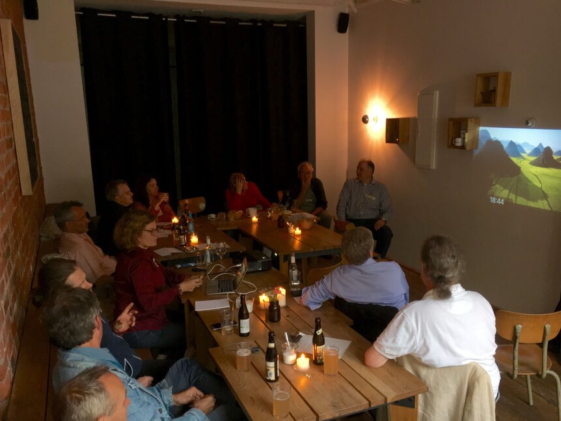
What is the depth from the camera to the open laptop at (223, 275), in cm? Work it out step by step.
Edge pixels: (205, 282), (246, 273)
True size parallel to the image plane: about 27.8 cm
Apparent size = sqrt((246 - 205)^2 + (282 - 273)^2) = 42 px
Focal length: about 500 px
Depth = focal length * true size / apparent size = 500 * 27.8 / 42 = 331.0 cm
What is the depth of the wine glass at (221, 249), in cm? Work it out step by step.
Edge pixels: (221, 241), (221, 260)
True size parallel to the image plane: about 15.1 cm
Apparent size = 260 - 241 = 19 px
Depth = focal length * true size / apparent size = 500 * 15.1 / 19 = 397.4 cm
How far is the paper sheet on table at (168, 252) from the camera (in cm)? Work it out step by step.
Edge pixels: (154, 251), (183, 252)
True size parallel to the image plane: about 23.5 cm
Apparent size = sqrt((183 - 154)^2 + (252 - 251)^2) = 29 px
Depth = focal length * true size / apparent size = 500 * 23.5 / 29 = 405.2 cm
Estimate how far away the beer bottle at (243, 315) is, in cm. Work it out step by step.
Edge pixels: (243, 294), (244, 336)
True size parallel to the image plane: about 22.1 cm
Apparent size = sqrt((244 - 243)^2 + (336 - 294)^2) = 42 px
Depth = focal length * true size / apparent size = 500 * 22.1 / 42 = 263.1 cm
